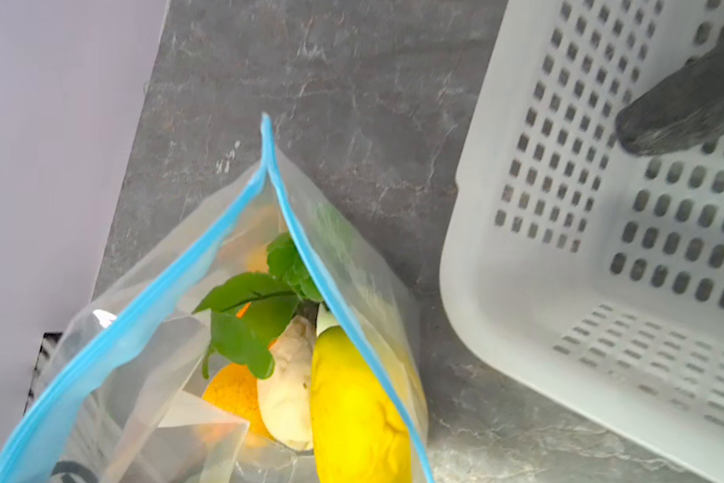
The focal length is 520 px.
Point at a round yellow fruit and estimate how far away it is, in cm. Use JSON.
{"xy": [363, 444], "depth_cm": 21.7}
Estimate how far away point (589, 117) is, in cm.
24.7
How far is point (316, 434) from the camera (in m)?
0.232
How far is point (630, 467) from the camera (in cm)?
26.7
